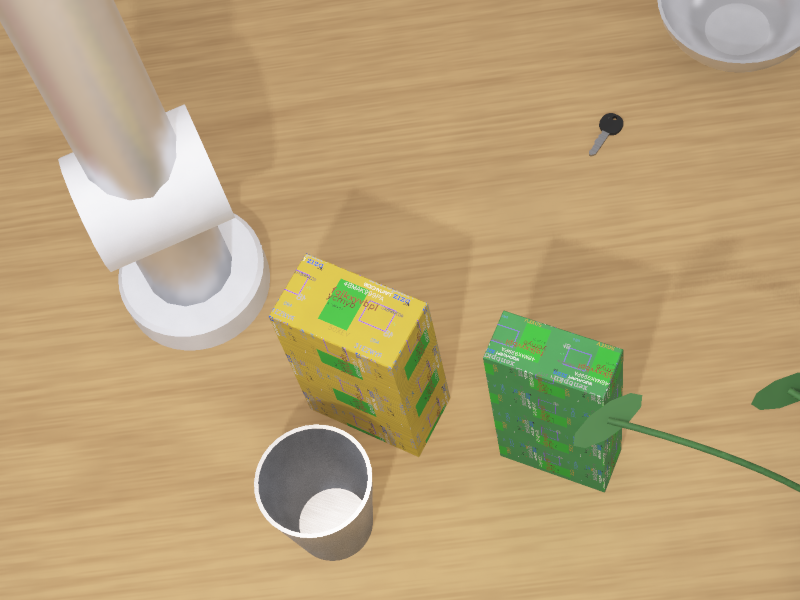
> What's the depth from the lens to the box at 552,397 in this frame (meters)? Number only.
1.039
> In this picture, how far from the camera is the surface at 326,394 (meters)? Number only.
1.174
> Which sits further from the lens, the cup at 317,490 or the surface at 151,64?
surface at 151,64
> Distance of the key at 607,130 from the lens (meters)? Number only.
1.309
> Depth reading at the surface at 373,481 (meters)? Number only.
1.196
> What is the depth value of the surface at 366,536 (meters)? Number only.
1.160
